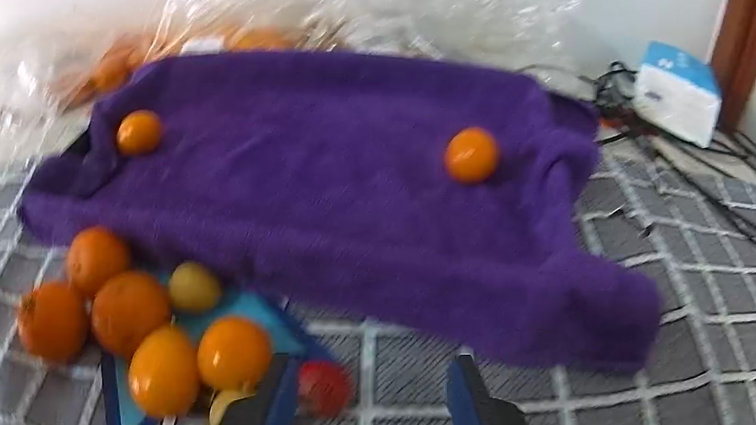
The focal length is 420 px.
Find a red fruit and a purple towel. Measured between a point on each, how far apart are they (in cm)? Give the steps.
Red fruit: pixel (325, 386), depth ≈ 15.3 cm
Purple towel: pixel (295, 171), depth ≈ 25.2 cm
Gap in the image plane ≈ 10.6 cm
Depth gap = 25.2 − 15.3 = 9.9 cm
Straight-line distance = √(gap in the image plane² + depth gap²) = √(10.6² + 9.9²) = 14.5 cm
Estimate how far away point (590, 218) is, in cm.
22.9
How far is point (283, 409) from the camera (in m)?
0.093
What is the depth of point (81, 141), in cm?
24.7
